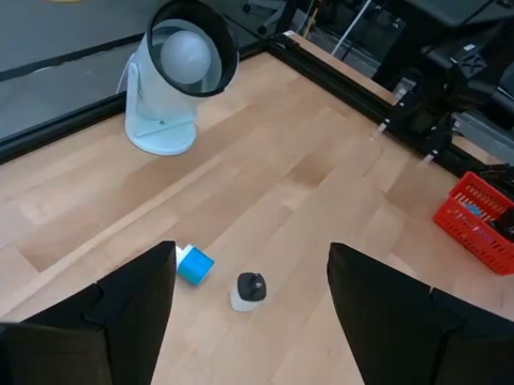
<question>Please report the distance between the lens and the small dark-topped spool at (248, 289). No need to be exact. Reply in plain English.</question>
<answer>Looks like 35 cm.</answer>
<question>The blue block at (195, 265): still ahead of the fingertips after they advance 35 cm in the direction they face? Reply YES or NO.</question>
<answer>NO.</answer>
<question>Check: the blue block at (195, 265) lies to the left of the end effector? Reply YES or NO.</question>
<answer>YES.</answer>
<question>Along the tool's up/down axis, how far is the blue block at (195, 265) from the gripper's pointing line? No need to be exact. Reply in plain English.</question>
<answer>Roughly 14 cm down.</answer>
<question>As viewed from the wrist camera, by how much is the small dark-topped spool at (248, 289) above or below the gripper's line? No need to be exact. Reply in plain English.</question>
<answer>It's 15 cm down.</answer>
